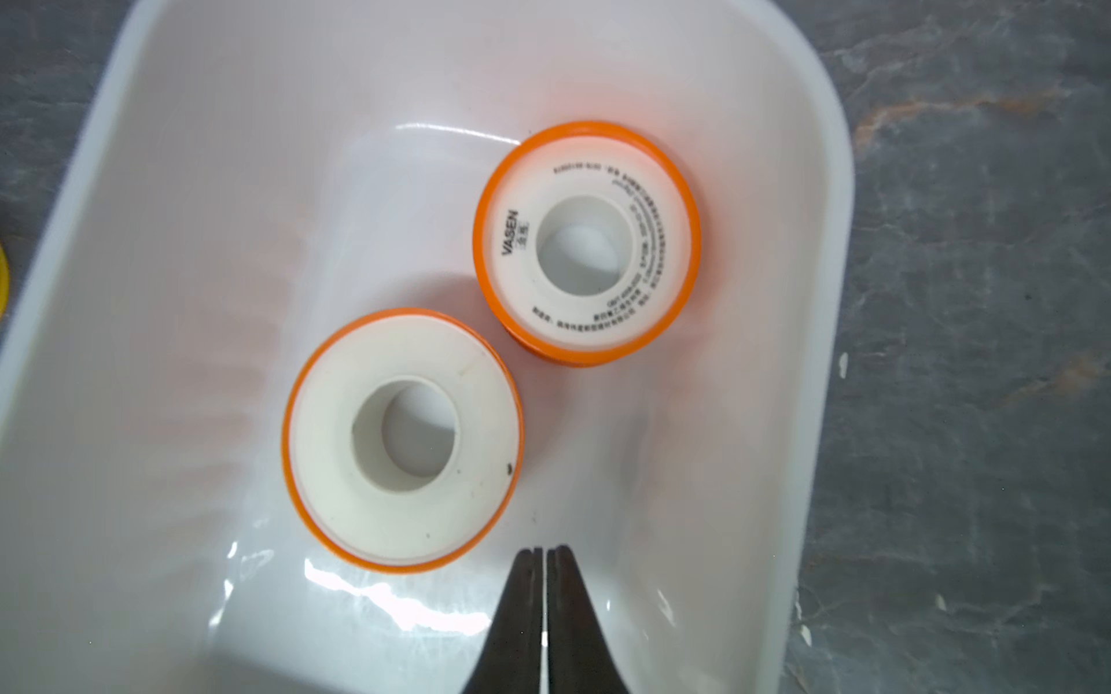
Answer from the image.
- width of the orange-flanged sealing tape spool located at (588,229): 3 inches.
